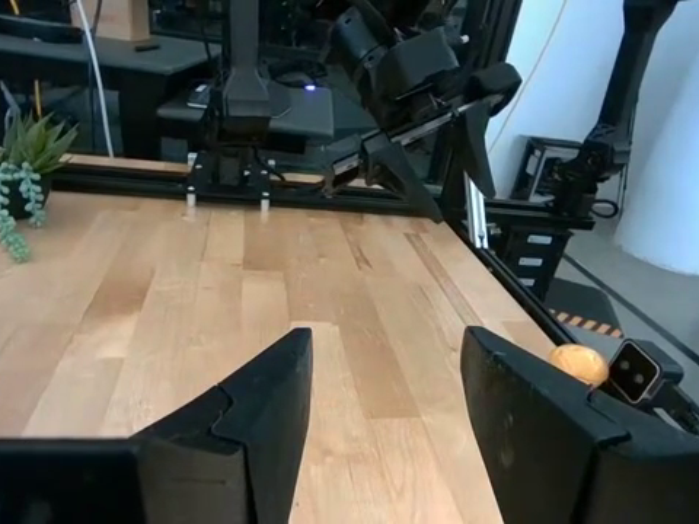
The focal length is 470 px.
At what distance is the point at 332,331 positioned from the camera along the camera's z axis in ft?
1.494

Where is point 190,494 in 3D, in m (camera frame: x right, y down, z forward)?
(-0.014, 0.021, 0.042)

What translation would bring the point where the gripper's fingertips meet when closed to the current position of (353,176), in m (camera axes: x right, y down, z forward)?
(-0.006, -0.097, 0.319)

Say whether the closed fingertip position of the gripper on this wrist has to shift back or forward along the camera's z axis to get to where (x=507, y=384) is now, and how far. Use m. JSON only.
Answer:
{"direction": "back", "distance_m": 0.030}

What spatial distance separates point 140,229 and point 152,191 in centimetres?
11.5

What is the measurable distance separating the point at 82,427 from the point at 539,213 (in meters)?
0.743

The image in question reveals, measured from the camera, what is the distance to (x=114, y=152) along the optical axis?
94.6cm

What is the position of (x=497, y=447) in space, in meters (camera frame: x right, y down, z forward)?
(0.026, 0.033, 0.084)

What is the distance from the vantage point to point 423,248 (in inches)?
26.17

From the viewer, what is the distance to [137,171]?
2.317 feet

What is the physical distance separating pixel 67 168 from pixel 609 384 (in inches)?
29.22

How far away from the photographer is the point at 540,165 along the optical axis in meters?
3.367

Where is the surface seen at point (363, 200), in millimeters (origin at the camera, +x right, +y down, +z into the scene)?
(21, -98, 753)

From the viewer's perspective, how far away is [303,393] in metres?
0.092

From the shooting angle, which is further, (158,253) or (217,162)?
(217,162)

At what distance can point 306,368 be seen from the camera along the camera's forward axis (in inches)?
3.74

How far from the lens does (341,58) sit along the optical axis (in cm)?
42.6

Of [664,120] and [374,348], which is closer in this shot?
[374,348]

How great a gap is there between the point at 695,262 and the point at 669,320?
0.885m

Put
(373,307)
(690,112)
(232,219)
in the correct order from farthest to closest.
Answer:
(690,112), (232,219), (373,307)

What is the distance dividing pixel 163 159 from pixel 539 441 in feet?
3.336

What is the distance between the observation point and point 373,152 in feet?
1.259

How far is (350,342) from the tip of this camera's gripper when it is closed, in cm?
34.0

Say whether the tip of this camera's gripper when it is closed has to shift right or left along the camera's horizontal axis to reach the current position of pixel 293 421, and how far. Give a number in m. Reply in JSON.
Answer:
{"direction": "left", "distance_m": 0.019}

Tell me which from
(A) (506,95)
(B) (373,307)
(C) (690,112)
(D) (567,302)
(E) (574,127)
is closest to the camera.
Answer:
(A) (506,95)

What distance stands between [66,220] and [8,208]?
6.4 cm
